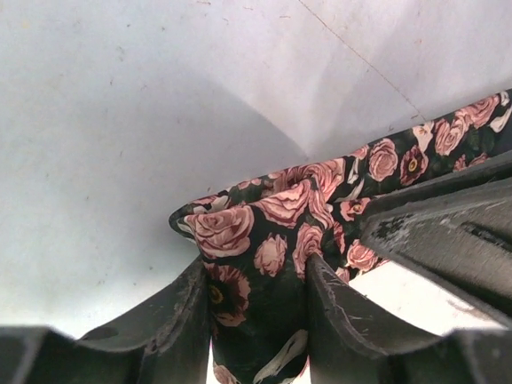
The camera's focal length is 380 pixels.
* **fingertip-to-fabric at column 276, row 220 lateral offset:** Right: 5 mm
